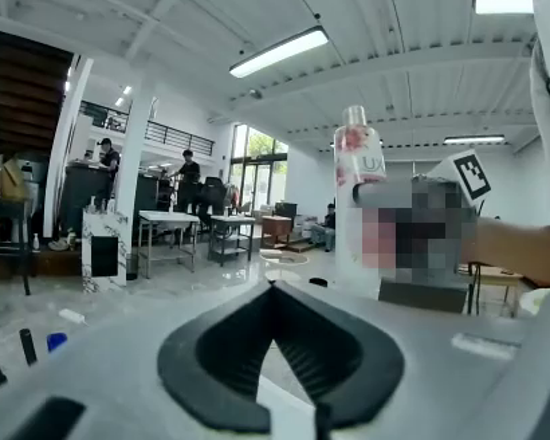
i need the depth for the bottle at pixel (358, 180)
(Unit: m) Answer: 0.216 meters
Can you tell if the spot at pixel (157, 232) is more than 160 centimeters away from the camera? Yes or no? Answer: yes
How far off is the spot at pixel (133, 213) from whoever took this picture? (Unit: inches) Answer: 95.6 inches
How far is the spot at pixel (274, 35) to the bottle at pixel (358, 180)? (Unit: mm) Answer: 2364 millimeters
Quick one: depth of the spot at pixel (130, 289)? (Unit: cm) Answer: 192.4 centimeters
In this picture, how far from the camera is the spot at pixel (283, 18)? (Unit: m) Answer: 1.360 meters
